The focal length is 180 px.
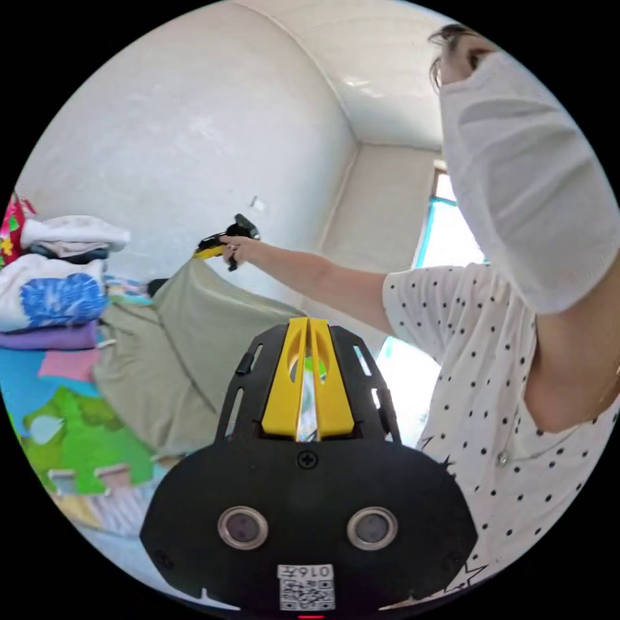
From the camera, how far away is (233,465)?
0.041 meters

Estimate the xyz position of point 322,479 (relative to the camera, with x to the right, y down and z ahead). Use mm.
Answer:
(3, 47, 40)

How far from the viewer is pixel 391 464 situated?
0.042 m

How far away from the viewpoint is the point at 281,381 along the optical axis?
0.078 m

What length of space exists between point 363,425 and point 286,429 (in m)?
0.029

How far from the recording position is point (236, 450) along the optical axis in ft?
0.151

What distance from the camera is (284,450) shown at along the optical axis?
1.87 inches

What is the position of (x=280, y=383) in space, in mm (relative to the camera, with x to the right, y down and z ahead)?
(-14, 30, 77)

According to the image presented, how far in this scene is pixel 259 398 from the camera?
70 millimetres

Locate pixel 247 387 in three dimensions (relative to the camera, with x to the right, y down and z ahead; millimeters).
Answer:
(-28, 31, 73)

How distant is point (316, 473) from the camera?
42 mm

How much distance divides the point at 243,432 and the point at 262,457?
15 mm

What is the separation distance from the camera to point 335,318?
7.477 feet

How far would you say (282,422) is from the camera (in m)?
0.062
